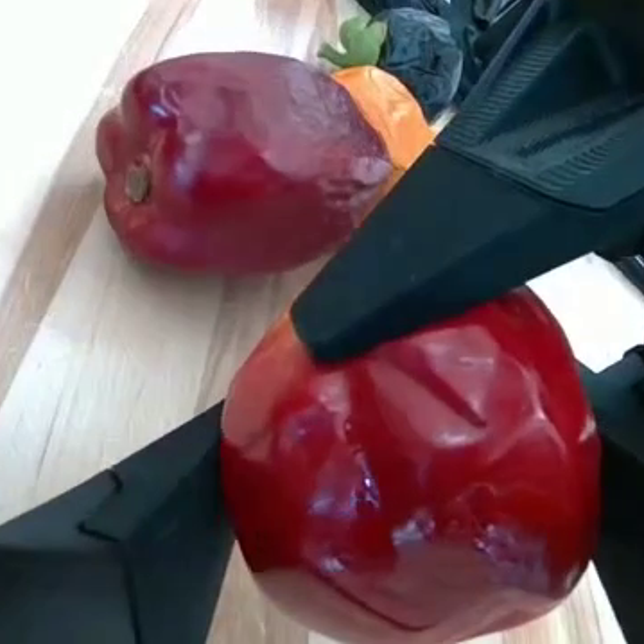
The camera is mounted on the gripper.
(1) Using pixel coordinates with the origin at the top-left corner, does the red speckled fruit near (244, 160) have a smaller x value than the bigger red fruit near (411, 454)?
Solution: yes
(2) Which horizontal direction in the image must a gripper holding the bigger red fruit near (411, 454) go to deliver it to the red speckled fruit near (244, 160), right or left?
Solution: left
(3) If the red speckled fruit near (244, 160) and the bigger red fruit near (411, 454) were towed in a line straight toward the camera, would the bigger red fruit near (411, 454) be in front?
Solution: yes
